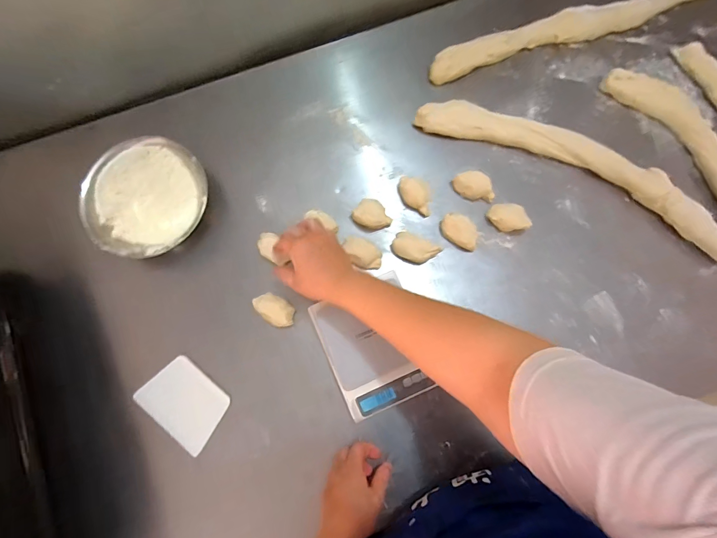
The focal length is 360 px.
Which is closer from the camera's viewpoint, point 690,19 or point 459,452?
point 459,452

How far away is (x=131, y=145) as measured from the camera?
0.568 meters

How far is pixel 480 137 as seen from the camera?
61.3 centimetres

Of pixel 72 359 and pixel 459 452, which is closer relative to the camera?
pixel 459 452

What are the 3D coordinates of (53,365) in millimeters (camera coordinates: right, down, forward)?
(-497, 157, 591)

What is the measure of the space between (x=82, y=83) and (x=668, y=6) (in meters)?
1.053

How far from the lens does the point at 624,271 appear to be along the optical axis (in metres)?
0.588

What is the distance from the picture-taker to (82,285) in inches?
25.92

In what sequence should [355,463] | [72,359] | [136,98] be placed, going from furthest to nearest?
[136,98], [72,359], [355,463]

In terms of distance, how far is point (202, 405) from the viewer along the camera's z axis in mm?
544

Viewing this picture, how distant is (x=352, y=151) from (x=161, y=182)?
320mm

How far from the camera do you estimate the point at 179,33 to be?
0.671 metres

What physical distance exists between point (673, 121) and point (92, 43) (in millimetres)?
993

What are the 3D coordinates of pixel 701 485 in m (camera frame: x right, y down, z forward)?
(0.162, 0.103, 0.172)

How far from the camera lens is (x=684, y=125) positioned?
24.44 inches

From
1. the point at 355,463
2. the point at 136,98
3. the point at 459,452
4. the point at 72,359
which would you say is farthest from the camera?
the point at 136,98

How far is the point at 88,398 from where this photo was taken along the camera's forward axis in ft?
2.013

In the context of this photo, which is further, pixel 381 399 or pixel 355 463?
pixel 381 399

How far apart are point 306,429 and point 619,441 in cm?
43.8

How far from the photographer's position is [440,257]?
0.610 meters

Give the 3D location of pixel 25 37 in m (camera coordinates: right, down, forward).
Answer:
(-0.500, -0.348, 0.545)

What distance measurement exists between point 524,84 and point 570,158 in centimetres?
16.6

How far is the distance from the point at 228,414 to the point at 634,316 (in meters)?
0.655
